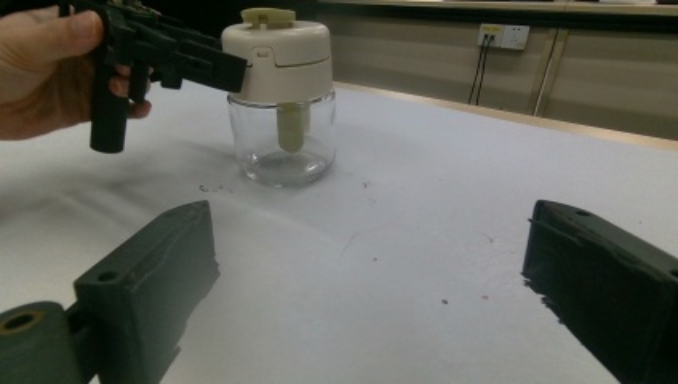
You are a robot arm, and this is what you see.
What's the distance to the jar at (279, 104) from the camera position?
Approximately 24.1 cm.
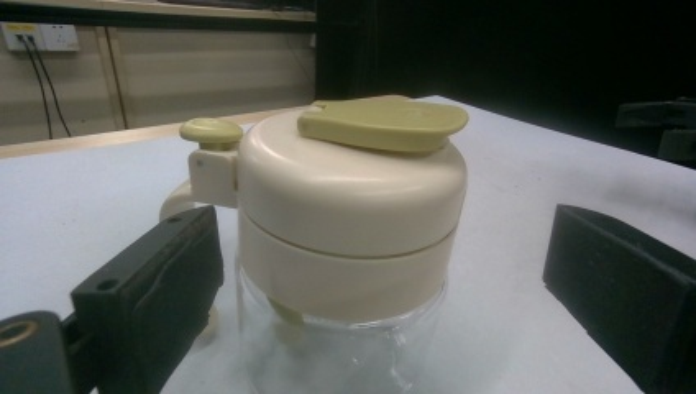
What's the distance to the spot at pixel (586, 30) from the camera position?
Approximately 70.2 cm.
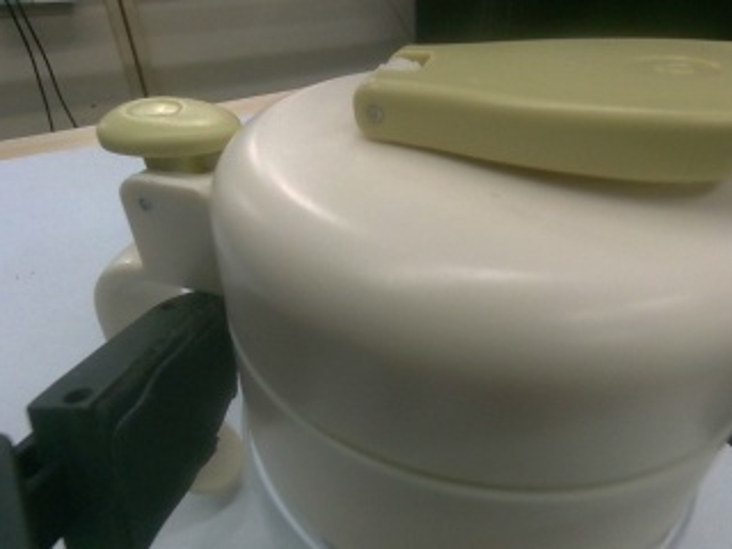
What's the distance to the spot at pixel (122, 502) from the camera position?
Approximately 6.3 cm.
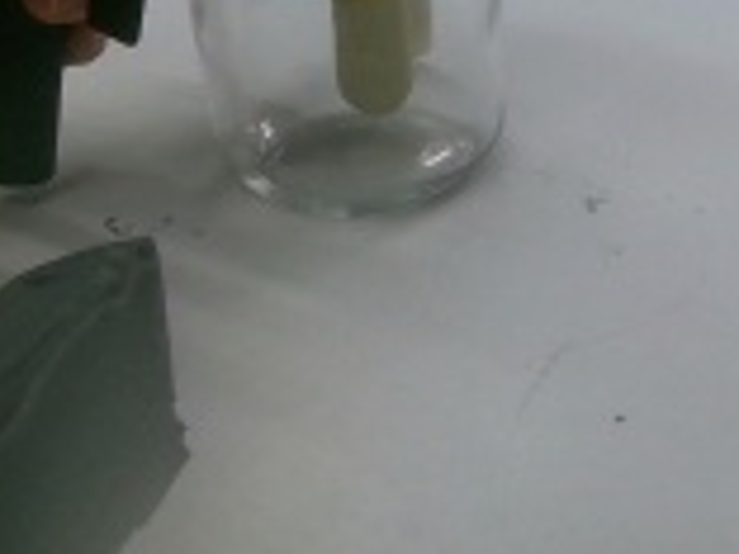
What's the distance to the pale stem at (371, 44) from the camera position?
Approximately 25.8 cm.
